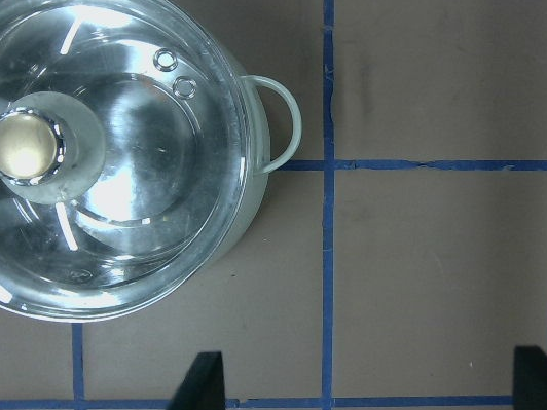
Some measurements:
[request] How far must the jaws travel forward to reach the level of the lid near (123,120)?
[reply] Something like 25.6 centimeters.
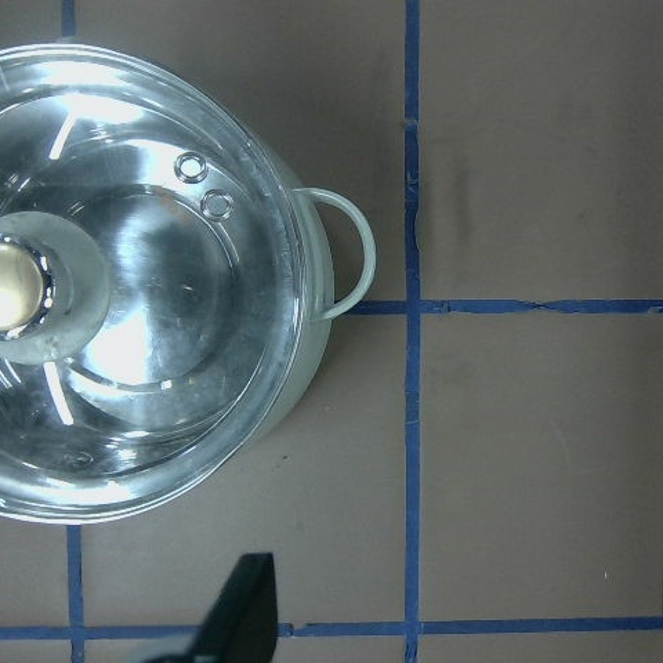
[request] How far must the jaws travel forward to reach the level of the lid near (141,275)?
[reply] Something like 24.9 centimeters.
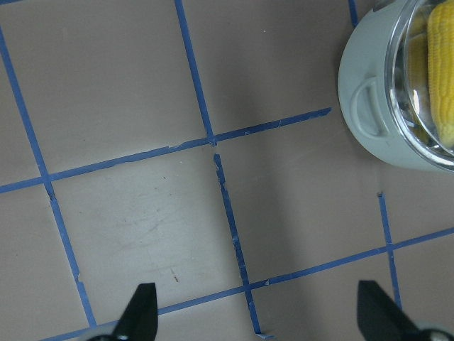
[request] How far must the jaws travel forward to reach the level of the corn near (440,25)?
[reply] Something like 27.2 centimeters.
